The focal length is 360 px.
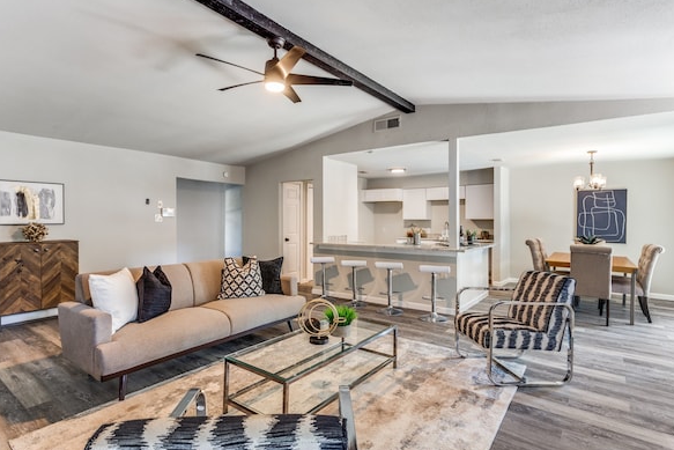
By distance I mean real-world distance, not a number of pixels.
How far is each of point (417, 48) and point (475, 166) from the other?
4447mm

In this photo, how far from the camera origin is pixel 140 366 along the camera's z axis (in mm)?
2761

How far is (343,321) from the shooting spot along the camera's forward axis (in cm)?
284

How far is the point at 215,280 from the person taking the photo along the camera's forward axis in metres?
4.03

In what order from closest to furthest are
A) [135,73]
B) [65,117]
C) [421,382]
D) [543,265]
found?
[421,382] → [135,73] → [65,117] → [543,265]

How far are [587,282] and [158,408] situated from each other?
510cm

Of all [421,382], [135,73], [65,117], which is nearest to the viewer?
[421,382]

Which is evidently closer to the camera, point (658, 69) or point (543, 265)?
point (658, 69)

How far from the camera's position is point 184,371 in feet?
10.3

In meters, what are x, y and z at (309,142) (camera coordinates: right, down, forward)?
(-0.51, -1.49, 6.61)

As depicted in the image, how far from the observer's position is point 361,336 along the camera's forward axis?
301cm

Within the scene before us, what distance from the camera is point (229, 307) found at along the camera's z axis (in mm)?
3608

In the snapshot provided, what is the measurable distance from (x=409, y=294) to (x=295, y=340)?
294 centimetres

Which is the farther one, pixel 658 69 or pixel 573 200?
pixel 573 200

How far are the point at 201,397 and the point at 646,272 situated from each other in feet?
17.7

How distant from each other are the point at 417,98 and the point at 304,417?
4.84m

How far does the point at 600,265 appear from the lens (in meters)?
4.70

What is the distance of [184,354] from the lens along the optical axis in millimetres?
3074

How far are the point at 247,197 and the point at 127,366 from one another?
5.24 m

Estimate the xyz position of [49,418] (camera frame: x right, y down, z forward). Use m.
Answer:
(-1.95, 1.31, 2.39)

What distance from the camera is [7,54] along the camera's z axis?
3049 millimetres

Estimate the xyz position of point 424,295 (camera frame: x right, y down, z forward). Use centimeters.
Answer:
(129, 104, 535)

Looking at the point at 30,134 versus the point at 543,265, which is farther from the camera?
the point at 543,265
